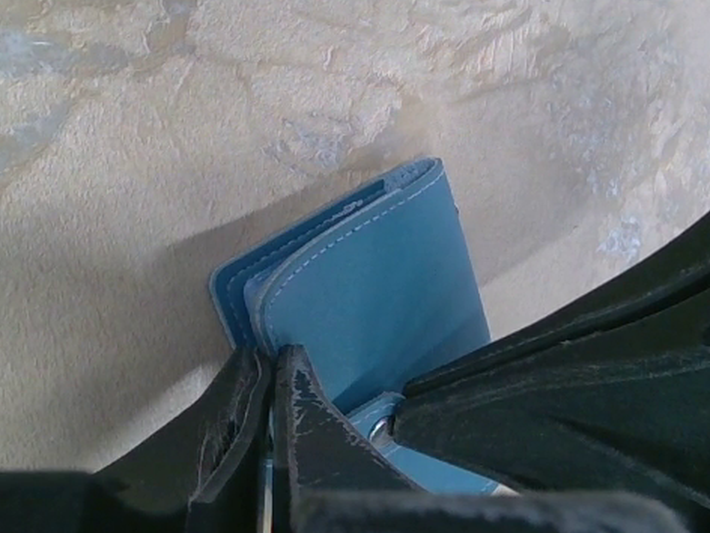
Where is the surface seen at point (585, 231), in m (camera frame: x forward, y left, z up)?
(0.250, -0.087, 0.013)

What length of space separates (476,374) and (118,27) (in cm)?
11.0

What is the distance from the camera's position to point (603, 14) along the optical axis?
237 mm

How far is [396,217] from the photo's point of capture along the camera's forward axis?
0.168 m

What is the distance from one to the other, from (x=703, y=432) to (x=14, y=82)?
0.497 ft

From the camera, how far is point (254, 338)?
0.145 m

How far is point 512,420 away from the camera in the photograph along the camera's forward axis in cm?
14.7

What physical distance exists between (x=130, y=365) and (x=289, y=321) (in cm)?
3.7

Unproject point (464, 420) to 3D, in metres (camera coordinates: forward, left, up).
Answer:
(0.152, -0.025, -0.035)

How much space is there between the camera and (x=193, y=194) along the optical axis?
14.7cm

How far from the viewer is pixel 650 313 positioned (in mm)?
135

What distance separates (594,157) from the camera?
0.810 ft

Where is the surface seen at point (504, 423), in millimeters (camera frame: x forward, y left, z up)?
(148, -33, -35)

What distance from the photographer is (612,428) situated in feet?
0.458

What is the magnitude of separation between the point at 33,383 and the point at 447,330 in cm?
10.7

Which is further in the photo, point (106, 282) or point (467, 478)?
point (467, 478)

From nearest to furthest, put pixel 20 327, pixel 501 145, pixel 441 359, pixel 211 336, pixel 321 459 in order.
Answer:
pixel 321 459 → pixel 20 327 → pixel 211 336 → pixel 441 359 → pixel 501 145

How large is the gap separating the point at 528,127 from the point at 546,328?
0.096m

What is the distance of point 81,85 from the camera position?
5.01 inches

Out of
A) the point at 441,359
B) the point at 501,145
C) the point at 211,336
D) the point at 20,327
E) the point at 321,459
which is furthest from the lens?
the point at 501,145

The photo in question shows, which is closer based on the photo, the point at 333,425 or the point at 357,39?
the point at 333,425

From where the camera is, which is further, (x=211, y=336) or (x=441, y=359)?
(x=441, y=359)

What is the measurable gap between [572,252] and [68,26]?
0.622 ft
